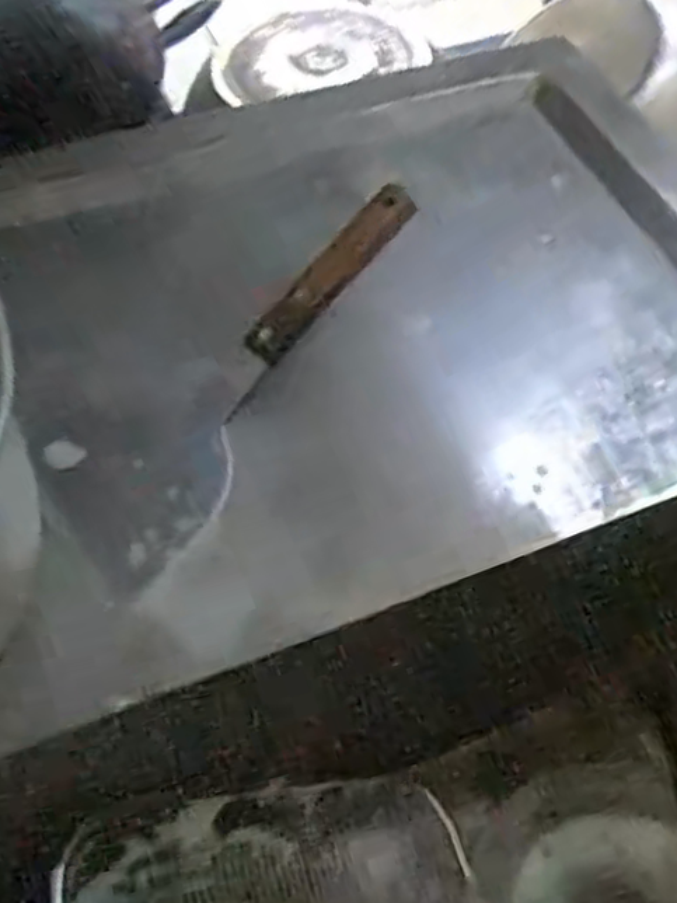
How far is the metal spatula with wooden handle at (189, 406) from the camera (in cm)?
46.9
